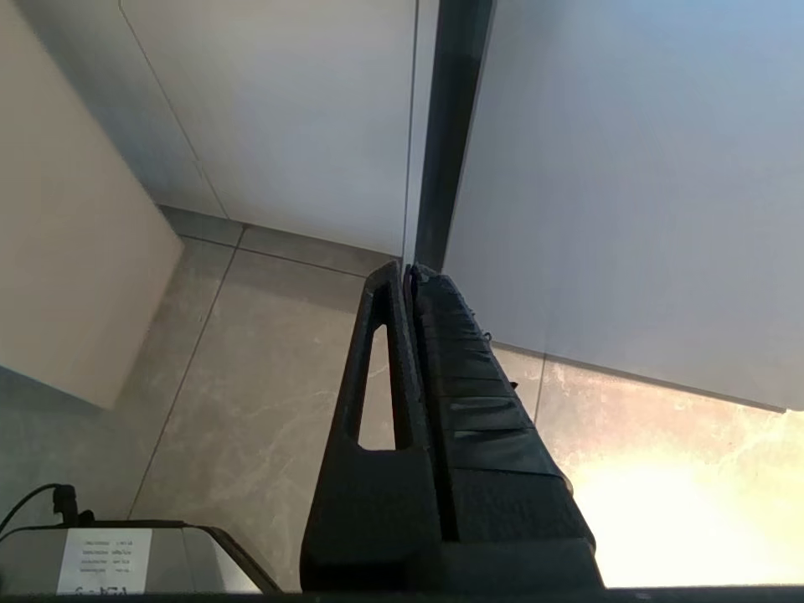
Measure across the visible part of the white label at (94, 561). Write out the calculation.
Physical size ≈ 9.5 cm
Endpoints: (62, 561), (147, 561)
Apparent size = 147 - 62 = 85 px
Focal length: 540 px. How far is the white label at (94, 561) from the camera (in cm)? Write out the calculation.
Depth = focal length * physical size / apparent size = 540 * 9.5 / 85 = 60.4 cm
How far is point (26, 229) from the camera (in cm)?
57.3
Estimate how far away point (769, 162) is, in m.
0.424
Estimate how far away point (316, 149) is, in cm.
69.4
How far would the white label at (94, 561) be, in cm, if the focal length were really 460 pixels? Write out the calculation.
Depth = focal length * physical size / apparent size = 460 * 9.5 / 85 = 51.4 cm
